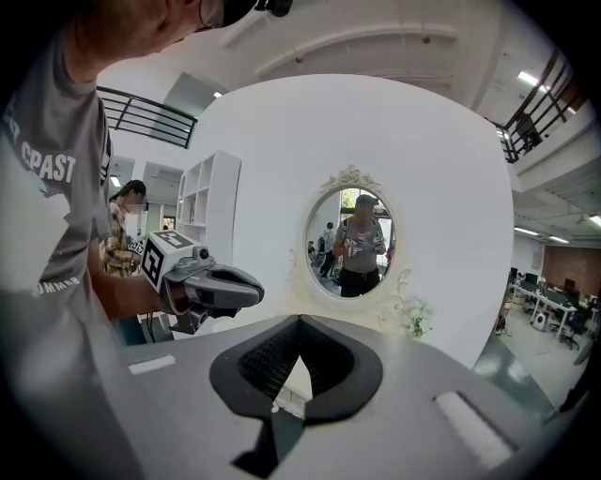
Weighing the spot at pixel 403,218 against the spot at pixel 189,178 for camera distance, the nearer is the spot at pixel 403,218.
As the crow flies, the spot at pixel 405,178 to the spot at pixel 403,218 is 18.8 cm.
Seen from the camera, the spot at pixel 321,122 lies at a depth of 73.5 cm.
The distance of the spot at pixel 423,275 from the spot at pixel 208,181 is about 161.4 cm.
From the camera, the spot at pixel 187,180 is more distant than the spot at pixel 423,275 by 83.1 cm.
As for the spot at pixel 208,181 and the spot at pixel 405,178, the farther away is the spot at pixel 208,181.
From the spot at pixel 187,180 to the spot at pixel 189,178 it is 3.6 cm.
